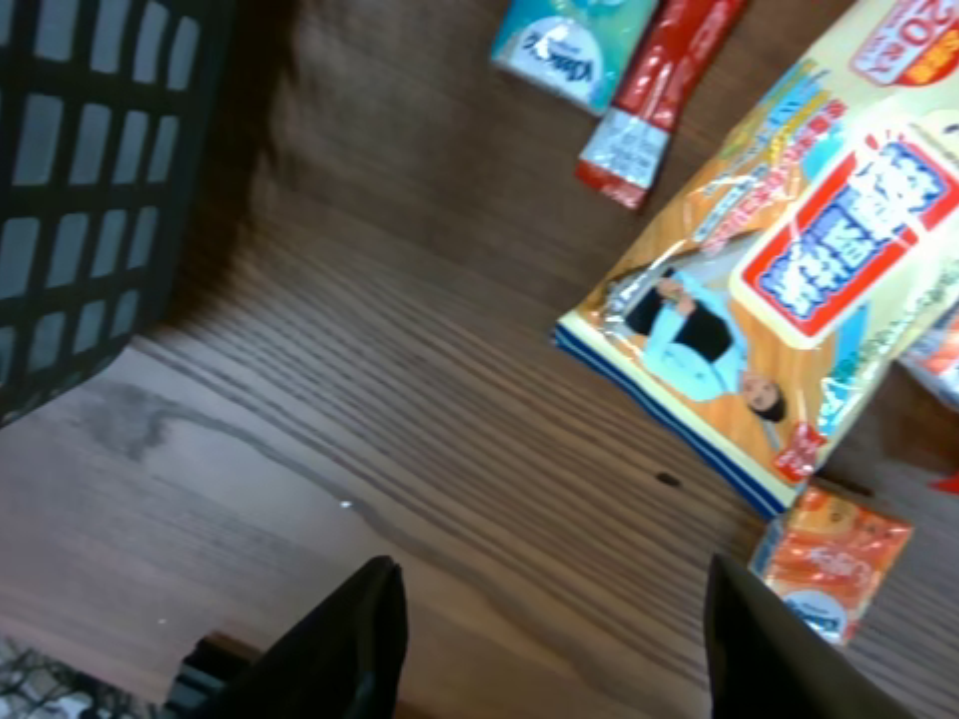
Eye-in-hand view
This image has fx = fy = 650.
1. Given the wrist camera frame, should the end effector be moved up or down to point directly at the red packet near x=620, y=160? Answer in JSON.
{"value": "up"}
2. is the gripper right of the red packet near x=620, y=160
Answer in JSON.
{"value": false}
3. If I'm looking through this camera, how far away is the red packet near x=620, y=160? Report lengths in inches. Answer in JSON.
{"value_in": 11.2}
